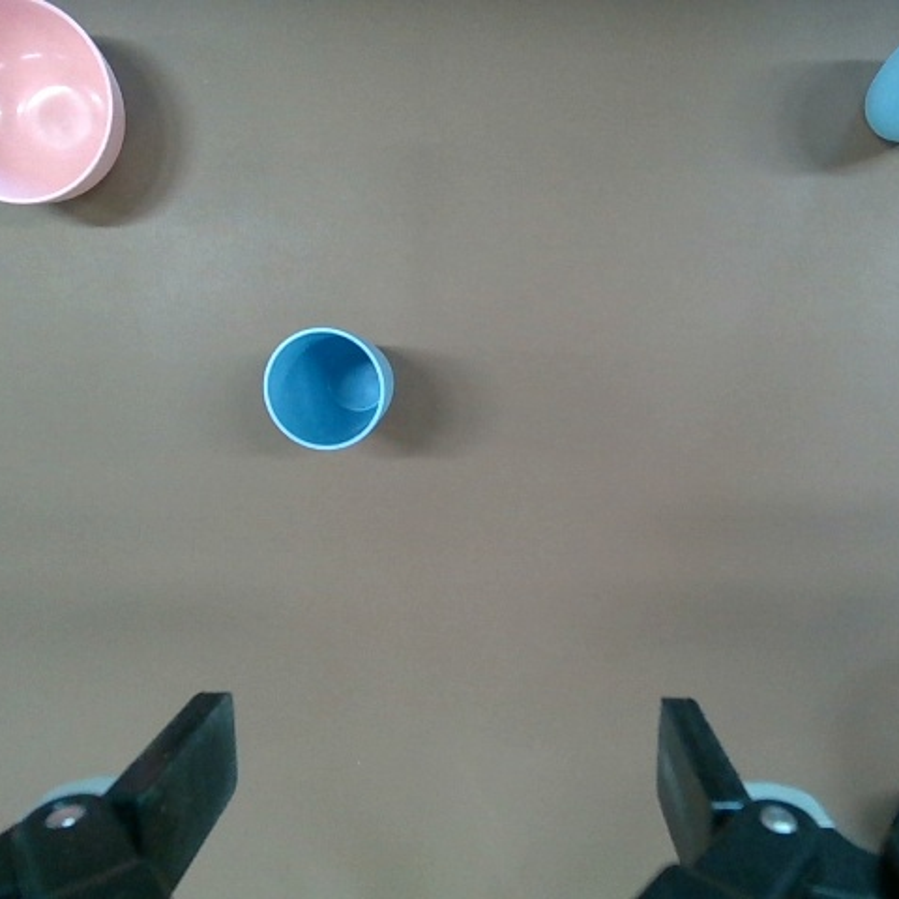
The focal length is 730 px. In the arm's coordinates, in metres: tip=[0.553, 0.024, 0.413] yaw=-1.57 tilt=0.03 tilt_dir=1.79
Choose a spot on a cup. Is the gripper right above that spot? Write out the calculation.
Cup: at (328, 379)
Where the gripper would land: (496, 463)
Offset right in the image ≈ -0.128 m
Offset up in the image ≈ 0.069 m
Image right, in the arm's axes = (cos(yaw), sin(yaw)) = (cos(-1.57), sin(-1.57)) = (0.001, -1.000)
Image up, in the arm's axes = (-sin(yaw), cos(yaw)) = (1.000, 0.001)
Move = offset right × image right + offset up × image up = -0.128 × (0.001, -1.000) + 0.069 × (1.000, 0.001) = (0.069, 0.128) m
Target = tip + move = (0.553, 0.024) + (0.069, 0.128) = (0.622, 0.152) m
Length of the move = √(0.069² + 0.128²) = 0.145 m
Lined up (within 0.02 m)? 0.145 ≥ 0.02, so no
